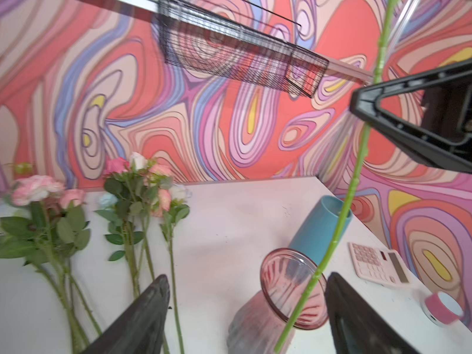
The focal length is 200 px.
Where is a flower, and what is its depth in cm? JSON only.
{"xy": [117, 165], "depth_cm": 49.4}
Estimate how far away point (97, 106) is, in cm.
49.1
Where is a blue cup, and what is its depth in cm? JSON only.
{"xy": [312, 239], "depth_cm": 44.1}
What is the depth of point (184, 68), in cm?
53.2
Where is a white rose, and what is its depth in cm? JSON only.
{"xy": [139, 161], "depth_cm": 55.6}
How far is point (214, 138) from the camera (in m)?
0.683
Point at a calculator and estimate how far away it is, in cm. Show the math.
Position in the image: (378, 266)
Edge pixels: (353, 261), (408, 270)
Size in the image = sqrt((408 - 353)**2 + (270 - 261)**2) = 56 px
True size ~ 15.6 cm
Depth = focal length * true size / size in the image = 200 * 15.6 / 56 = 55.7 cm
